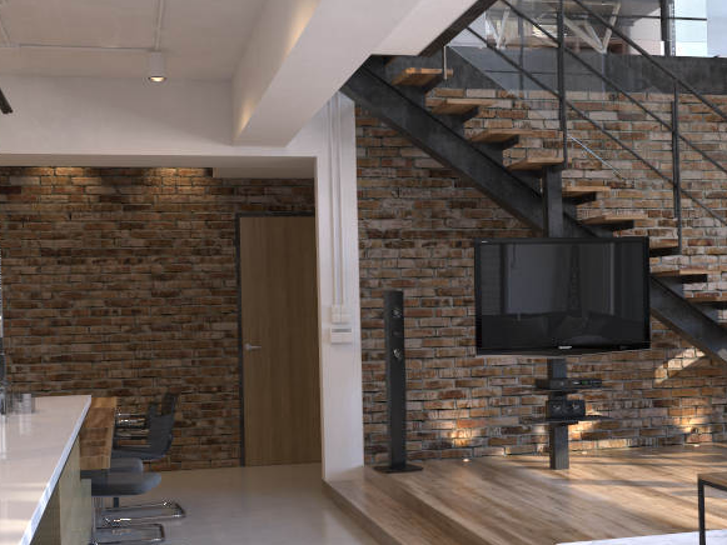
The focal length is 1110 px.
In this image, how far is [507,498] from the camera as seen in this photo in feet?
20.3

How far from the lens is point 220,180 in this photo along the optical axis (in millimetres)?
9371

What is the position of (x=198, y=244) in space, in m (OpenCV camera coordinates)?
(-1.37, -0.23, 9.31)

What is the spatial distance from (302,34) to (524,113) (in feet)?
12.3

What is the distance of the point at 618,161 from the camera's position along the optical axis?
23.6ft

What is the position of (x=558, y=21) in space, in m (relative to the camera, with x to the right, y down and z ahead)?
(1.26, -1.61, 7.13)

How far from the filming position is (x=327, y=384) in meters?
7.71

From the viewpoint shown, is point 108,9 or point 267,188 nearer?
point 108,9

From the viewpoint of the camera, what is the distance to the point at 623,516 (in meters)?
5.51

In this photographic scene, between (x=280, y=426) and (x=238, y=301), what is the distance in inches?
43.9

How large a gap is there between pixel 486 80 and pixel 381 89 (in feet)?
3.33

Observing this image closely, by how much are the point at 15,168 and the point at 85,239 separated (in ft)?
2.55

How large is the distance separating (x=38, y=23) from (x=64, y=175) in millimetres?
3152

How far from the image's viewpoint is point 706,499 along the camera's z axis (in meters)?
5.91

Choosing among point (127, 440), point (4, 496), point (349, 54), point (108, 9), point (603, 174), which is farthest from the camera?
point (127, 440)

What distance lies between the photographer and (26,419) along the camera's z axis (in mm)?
4167

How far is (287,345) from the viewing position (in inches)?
371

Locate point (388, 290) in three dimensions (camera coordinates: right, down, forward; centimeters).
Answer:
(18, 13, 782)

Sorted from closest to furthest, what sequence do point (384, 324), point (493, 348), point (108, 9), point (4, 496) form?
point (4, 496) < point (108, 9) < point (493, 348) < point (384, 324)

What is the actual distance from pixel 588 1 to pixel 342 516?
4.26 m

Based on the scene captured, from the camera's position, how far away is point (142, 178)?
9237 mm

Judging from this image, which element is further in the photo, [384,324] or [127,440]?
[127,440]

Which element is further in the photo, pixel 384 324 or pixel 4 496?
pixel 384 324
